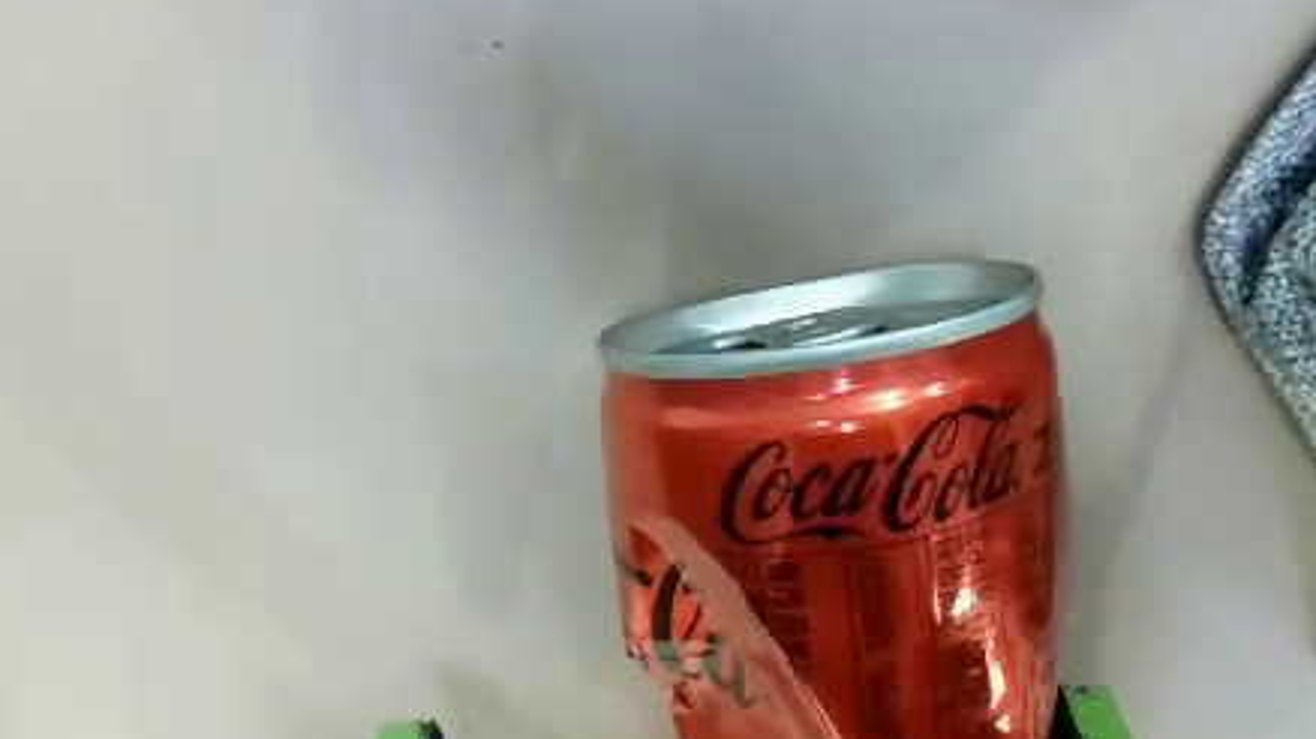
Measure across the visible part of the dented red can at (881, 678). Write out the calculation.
Real size ≈ 4.6 cm
Edge pixels: (656, 678), (1056, 678)
Apparent size = 1056 − 656 = 400 px
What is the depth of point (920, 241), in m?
0.141
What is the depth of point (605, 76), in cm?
13.5
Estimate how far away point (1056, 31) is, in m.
0.131
